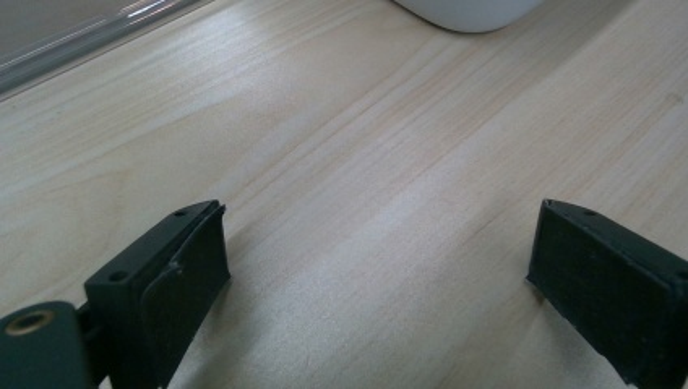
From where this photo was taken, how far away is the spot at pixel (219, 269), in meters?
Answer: 0.086 m.
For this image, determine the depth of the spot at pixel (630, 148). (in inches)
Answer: 4.8 in.
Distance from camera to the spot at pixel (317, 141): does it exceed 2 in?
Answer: Yes.
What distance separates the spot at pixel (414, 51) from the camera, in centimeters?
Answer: 14.2 cm.
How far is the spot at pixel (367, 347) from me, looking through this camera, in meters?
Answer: 0.091 m.
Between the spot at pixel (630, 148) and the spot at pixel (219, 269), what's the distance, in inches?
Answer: 5.5 in.
